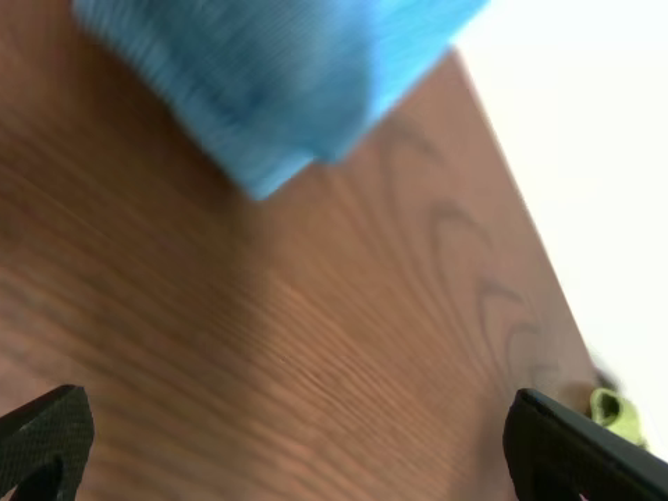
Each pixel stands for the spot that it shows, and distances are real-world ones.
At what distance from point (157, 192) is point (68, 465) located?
0.421ft

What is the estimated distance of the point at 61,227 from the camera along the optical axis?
16.4cm

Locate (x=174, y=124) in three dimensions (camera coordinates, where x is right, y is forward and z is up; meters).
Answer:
(-0.069, 0.190, 0.055)

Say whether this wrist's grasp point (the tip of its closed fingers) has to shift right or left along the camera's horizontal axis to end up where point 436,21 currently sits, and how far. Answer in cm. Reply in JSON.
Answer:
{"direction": "right", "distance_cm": 5.2}

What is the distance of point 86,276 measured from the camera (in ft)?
0.57

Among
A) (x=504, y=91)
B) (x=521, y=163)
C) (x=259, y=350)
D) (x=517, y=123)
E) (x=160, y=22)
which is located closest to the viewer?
(x=160, y=22)

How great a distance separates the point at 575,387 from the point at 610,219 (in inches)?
13.59

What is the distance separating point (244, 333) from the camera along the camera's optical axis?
235 millimetres

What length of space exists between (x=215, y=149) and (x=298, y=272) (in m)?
0.09

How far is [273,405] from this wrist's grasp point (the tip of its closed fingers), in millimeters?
174

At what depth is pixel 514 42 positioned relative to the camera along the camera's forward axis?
0.33 meters

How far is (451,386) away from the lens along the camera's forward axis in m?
0.41

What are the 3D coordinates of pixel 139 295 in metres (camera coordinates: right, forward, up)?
(-0.085, 0.190, -0.020)

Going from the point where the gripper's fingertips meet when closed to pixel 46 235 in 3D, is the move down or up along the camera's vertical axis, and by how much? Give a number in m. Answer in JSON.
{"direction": "up", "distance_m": 0.039}

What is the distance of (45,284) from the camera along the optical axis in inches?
6.39

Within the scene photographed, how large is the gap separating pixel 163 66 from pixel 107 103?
0.03m

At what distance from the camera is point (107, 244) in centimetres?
17.7

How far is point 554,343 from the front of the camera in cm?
59.3

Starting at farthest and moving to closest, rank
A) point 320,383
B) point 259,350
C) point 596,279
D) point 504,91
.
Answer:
point 596,279
point 504,91
point 320,383
point 259,350

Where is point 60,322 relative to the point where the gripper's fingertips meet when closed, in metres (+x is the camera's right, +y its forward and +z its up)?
(-0.098, 0.074, 0.006)

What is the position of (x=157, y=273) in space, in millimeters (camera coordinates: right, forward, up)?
(-79, 195, -10)

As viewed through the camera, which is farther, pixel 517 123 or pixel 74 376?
pixel 517 123

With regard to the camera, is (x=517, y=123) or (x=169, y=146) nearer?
(x=169, y=146)

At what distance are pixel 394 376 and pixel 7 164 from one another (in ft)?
0.92

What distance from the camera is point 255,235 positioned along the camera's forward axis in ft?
0.76

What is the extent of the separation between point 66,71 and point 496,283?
15.51 inches

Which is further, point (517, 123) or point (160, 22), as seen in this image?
point (517, 123)
